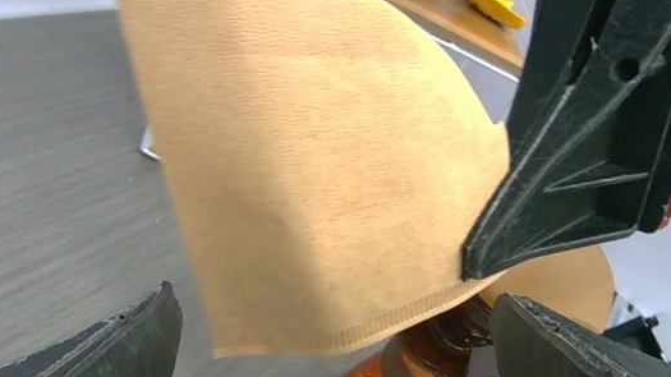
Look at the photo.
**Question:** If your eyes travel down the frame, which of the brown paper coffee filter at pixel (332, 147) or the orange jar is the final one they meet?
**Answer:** the orange jar

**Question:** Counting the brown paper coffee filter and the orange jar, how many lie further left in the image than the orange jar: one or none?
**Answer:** one

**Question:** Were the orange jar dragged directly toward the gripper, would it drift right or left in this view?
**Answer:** left

